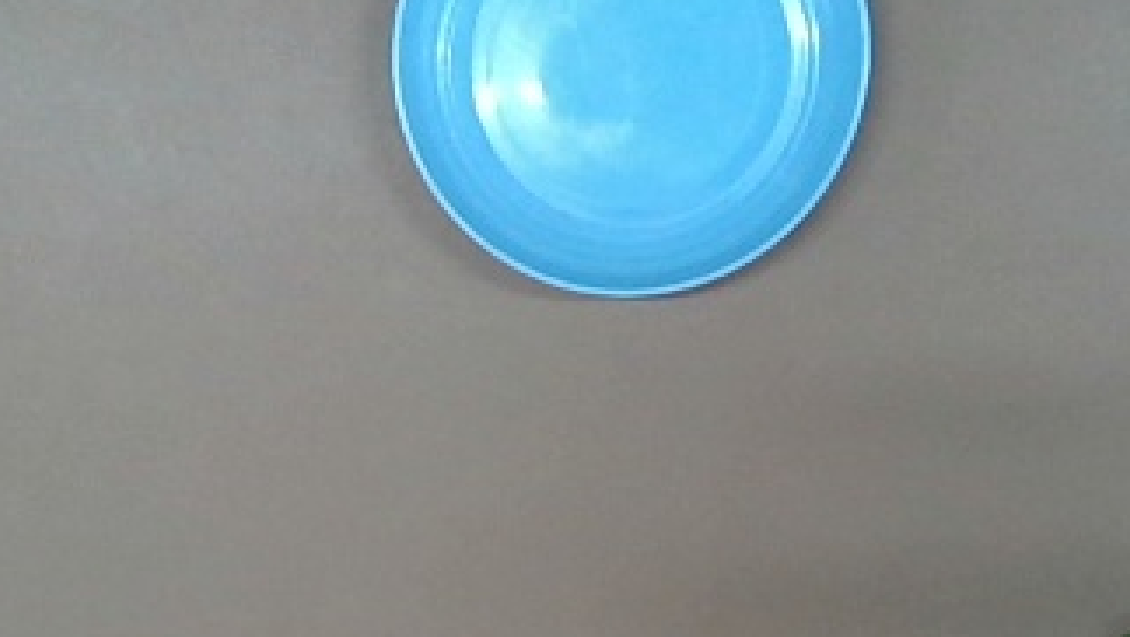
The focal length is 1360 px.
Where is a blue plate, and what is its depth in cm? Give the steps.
Location: (634, 50)
Opposite edges: (390, 54), (872, 54)
Size in the image = 872 − 390 = 482 px
Physical size ≈ 20.2 cm
Distance from the camera = focal length × physical size / size in the image = 1360 × 20.2 / 482 = 57.0 cm
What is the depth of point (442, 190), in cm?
58.0
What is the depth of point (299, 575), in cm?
63.7
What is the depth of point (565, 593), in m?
0.631
